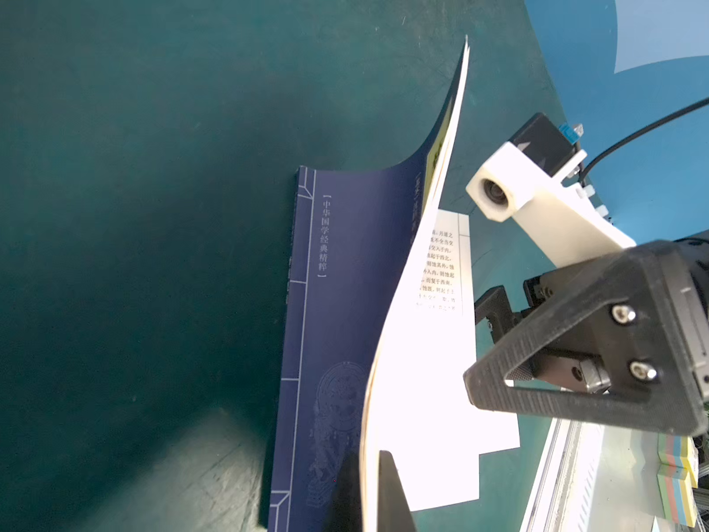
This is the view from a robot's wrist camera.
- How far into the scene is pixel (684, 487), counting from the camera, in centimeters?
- 44.0 cm from the camera.
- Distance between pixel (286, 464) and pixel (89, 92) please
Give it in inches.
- Straight line: 6.8 in.
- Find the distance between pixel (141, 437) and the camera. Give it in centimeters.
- It's 12.1 cm away.
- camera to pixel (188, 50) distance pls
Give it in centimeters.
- About 15.5 cm.
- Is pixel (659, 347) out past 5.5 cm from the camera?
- yes
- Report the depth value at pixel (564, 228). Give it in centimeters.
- Close to 13.8 cm.
